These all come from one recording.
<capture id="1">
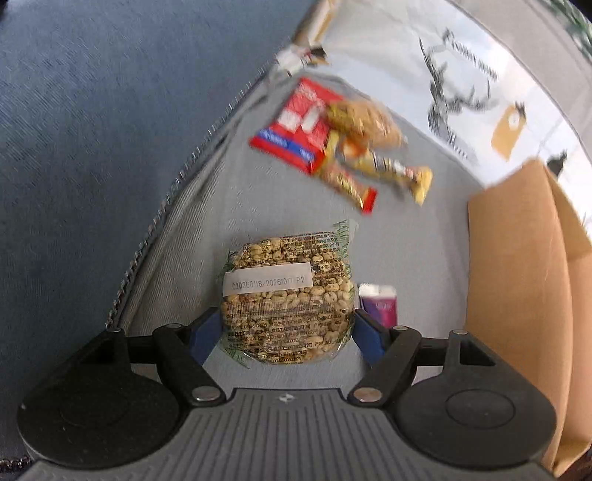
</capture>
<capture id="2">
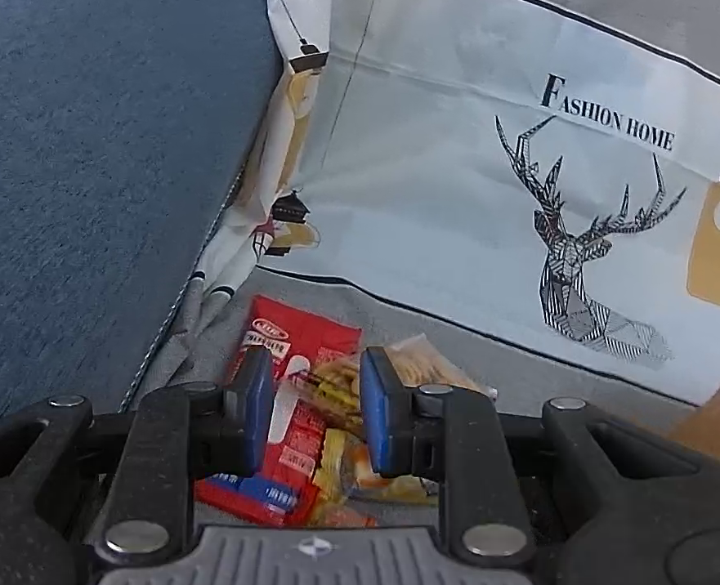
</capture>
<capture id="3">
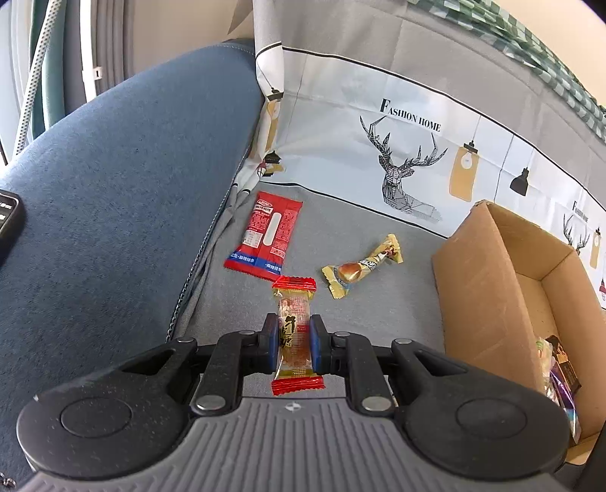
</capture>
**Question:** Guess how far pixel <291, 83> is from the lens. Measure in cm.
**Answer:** 45.9 cm

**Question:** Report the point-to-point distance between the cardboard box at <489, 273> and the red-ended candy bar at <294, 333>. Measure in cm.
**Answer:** 25.1 cm

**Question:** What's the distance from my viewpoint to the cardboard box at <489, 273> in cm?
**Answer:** 26.6 cm

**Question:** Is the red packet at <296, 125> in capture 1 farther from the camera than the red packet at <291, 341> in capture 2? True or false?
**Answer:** false

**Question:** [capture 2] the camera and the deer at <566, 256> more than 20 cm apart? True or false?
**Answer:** true

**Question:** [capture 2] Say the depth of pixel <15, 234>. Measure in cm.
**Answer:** 14.9 cm

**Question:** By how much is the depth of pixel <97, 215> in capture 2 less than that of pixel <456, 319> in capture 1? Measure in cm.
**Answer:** 6.6 cm

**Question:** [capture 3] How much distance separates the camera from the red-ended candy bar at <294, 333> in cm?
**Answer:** 14.9 cm

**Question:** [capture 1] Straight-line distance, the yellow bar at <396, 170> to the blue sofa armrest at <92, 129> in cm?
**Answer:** 25.3 cm

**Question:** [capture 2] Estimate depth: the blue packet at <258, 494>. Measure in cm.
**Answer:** 27.0 cm

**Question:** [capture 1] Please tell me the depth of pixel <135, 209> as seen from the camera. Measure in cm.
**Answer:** 12.0 cm

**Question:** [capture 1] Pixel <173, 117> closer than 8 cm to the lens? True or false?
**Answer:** false

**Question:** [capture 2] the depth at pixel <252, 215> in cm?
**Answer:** 40.2 cm

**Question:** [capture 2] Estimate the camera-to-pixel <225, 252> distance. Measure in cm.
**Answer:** 38.5 cm

